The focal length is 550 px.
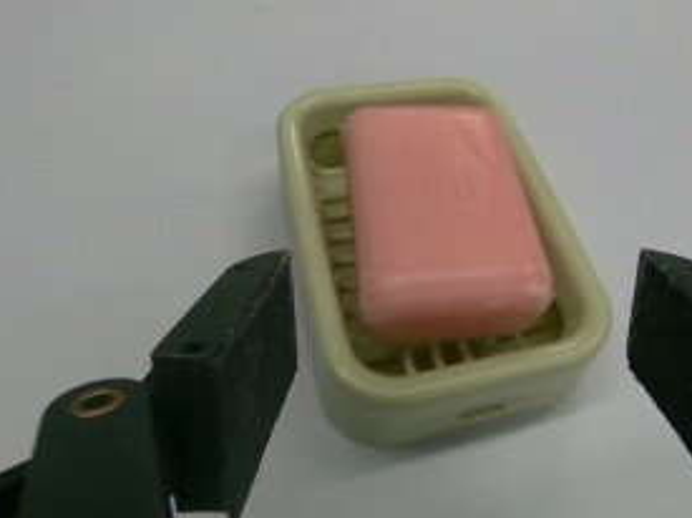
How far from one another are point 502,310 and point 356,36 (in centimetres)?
18.4

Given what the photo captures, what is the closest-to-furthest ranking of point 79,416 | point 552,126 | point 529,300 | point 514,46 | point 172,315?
point 79,416 < point 529,300 < point 172,315 < point 552,126 < point 514,46

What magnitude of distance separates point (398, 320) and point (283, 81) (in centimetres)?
15.2

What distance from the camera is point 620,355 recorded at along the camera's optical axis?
17.6cm

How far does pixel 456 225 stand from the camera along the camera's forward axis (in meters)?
0.154

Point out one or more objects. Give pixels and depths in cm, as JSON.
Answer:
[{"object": "cream soap dish", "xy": [439, 401], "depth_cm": 14.3}]

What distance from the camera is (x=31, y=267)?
0.198 m

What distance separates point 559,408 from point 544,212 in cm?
6.4

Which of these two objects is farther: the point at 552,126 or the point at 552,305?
the point at 552,126

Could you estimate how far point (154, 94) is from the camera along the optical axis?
24.8cm

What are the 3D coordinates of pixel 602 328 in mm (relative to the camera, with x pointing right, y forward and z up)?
(73, 148, -20)

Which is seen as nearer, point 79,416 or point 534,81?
point 79,416

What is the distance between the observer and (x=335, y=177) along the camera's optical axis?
0.656 feet

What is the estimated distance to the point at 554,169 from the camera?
225 millimetres

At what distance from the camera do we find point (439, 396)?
0.141 metres

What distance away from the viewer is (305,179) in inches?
7.06

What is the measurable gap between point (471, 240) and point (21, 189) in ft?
0.559

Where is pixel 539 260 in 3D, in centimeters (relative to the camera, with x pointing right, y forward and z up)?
(5.5, 15.1, 0.0)
